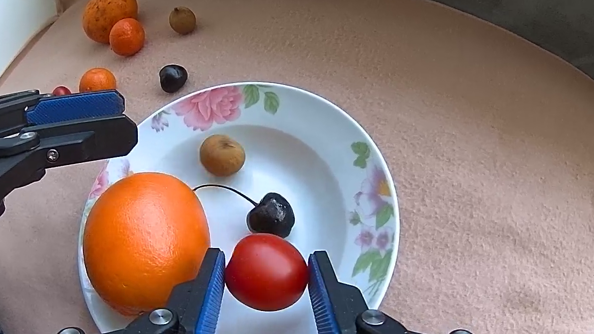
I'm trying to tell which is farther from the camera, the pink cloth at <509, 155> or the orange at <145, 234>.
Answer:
The pink cloth
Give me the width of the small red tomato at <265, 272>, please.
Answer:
~3 cm
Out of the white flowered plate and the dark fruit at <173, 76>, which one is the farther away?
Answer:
The dark fruit
